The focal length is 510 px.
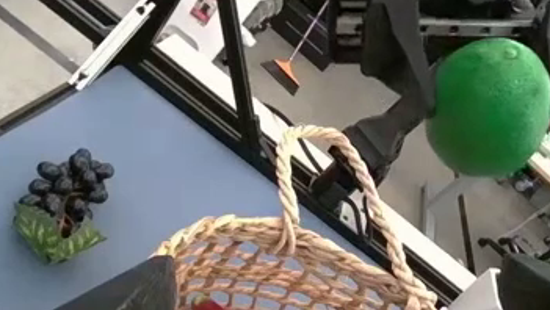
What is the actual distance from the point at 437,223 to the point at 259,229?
282.1 centimetres

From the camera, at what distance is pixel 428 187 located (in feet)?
10.786

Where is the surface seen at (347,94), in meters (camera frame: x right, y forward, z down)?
(0.501, 3.535, -0.413)

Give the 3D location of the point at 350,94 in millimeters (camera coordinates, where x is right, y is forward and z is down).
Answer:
(527, 3563, -416)

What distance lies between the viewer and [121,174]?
58.3cm

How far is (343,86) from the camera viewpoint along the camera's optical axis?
3588 mm

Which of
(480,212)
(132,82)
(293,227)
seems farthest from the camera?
(480,212)

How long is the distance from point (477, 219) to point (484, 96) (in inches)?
131.97

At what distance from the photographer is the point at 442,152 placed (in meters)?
0.288

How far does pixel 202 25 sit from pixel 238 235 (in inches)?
83.85

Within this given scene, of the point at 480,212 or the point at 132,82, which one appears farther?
the point at 480,212

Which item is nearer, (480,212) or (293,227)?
(293,227)

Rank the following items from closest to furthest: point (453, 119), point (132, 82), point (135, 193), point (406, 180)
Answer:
point (453, 119), point (135, 193), point (132, 82), point (406, 180)

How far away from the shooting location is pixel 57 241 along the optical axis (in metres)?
0.429

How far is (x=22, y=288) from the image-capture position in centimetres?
42.3

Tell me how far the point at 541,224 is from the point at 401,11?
368.8 centimetres

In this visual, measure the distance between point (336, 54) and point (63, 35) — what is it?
197.3cm

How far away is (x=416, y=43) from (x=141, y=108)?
18.49 inches

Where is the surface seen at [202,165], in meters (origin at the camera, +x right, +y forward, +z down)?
(-0.097, 0.688, 0.015)

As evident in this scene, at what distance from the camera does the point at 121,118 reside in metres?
0.652

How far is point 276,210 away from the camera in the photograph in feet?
2.357

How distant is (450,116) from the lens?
0.897 ft

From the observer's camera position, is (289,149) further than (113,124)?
No
